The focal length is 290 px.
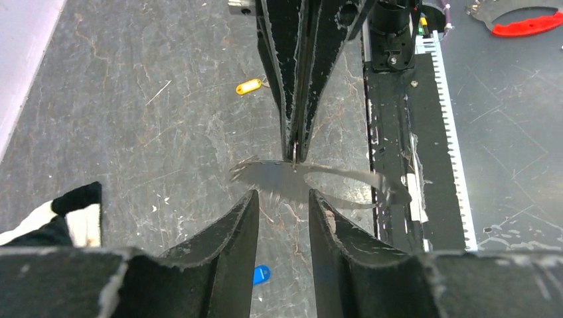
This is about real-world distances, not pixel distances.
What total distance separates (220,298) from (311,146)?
0.410 m

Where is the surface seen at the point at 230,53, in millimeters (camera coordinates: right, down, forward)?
(-109, -210, 564)

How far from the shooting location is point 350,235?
0.290 ft

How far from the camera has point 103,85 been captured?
1.932 feet

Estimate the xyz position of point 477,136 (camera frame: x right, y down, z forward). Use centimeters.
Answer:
(28.7, -3.5, 42.8)

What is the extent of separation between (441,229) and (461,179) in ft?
0.264

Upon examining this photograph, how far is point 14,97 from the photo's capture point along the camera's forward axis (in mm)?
607

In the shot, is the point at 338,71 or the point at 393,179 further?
the point at 338,71

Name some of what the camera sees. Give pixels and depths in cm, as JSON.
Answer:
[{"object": "yellow key", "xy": [249, 87], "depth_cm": 52.4}]

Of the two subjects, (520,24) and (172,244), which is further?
(520,24)

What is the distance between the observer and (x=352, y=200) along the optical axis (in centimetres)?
42.7

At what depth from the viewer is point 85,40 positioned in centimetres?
64.6

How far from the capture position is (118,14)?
2.162 ft

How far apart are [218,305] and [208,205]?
41.5cm

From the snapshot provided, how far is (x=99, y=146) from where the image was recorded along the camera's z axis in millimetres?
535

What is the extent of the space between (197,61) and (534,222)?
0.609m

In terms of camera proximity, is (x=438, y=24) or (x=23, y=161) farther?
(x=23, y=161)

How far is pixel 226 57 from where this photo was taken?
0.563 metres
